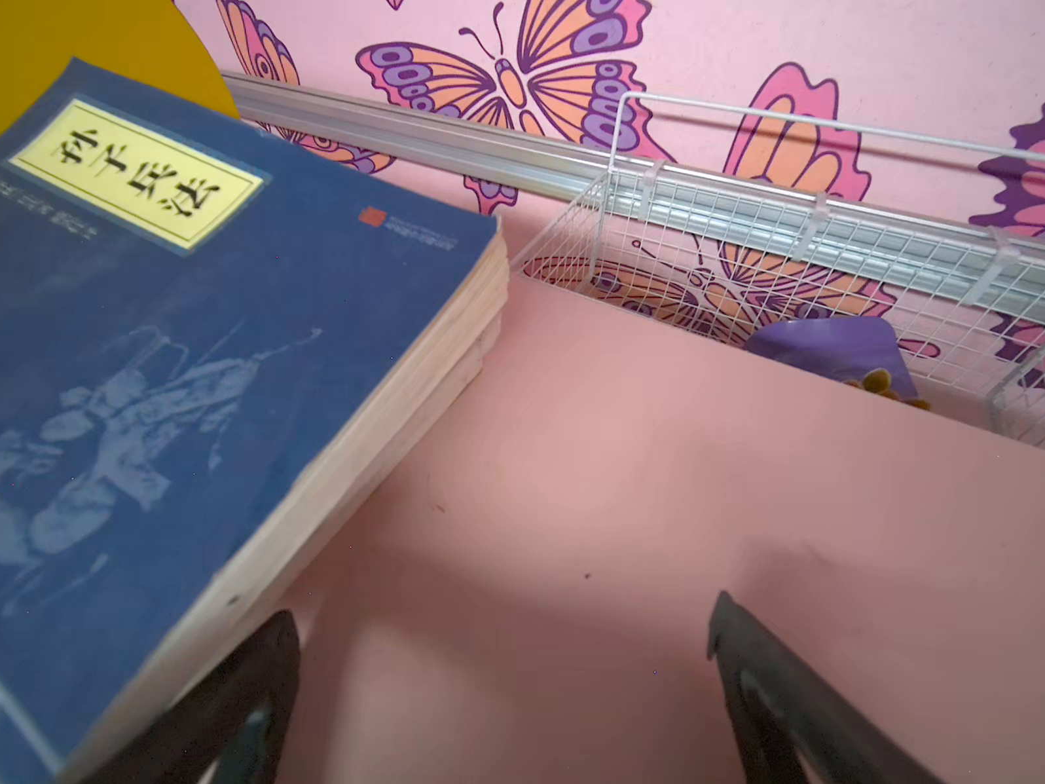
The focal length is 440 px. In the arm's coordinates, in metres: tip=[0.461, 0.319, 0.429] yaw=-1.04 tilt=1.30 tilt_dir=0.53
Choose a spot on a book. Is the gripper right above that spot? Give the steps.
Book: at (191, 323)
Spot straight below the gripper: (499, 654)
Error right in the picture ≈ -0.076 m
Error up in the picture ≈ 0.054 m
Picture right, in the arm's axes = (cos(yaw), sin(yaw)) = (cos(-1.04), sin(-1.04)) = (0.506, -0.862)
Picture up, in the arm's axes = (-sin(yaw), cos(yaw)) = (0.862, 0.506)
Move = error right · picture right + error up · picture up = -0.076 · (0.506, -0.862) + 0.054 · (0.862, 0.506) = (0.008, 0.093) m
Goal = tip + move = (0.461, 0.319) + (0.008, 0.093) = (0.469, 0.412) m
Distance to move = √(0.008² + 0.093²) = 0.093 m
Lined up (within 0.02 m)? 0.093 ≥ 0.02, so no
